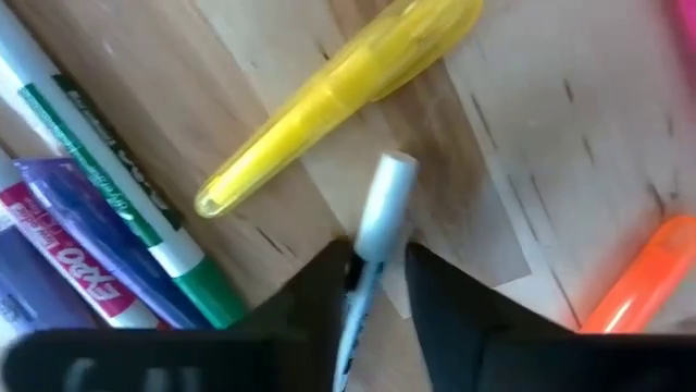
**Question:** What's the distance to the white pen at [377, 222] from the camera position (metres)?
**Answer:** Around 0.081 m

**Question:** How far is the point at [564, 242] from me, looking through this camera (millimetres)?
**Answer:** Around 85 mm

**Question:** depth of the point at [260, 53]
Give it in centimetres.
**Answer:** Around 6.6 cm

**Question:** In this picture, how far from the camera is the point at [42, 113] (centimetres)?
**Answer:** Around 7.6 cm

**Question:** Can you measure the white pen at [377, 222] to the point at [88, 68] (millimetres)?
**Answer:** Around 69 mm

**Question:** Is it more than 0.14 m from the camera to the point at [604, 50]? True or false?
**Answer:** False

